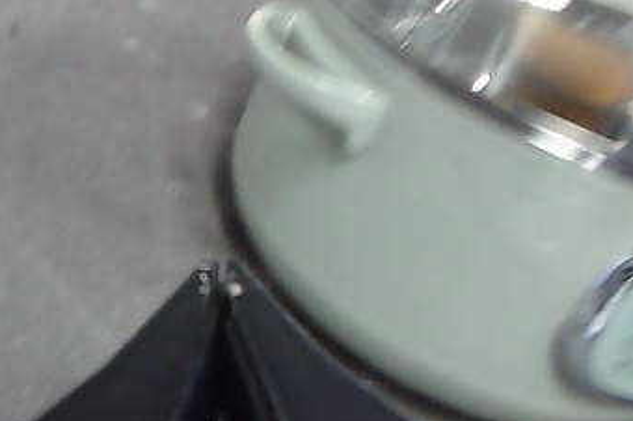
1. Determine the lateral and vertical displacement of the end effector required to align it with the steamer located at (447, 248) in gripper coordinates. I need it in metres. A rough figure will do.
right: 0.08 m and down: 0.08 m
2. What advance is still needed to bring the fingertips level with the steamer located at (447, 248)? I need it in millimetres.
159 mm
